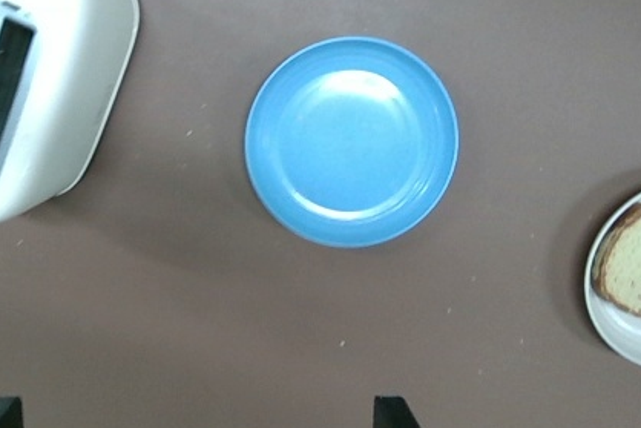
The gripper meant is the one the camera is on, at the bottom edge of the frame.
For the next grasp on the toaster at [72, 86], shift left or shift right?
left
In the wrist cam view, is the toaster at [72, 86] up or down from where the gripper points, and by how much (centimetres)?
up 11.0
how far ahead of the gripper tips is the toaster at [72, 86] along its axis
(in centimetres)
28.7
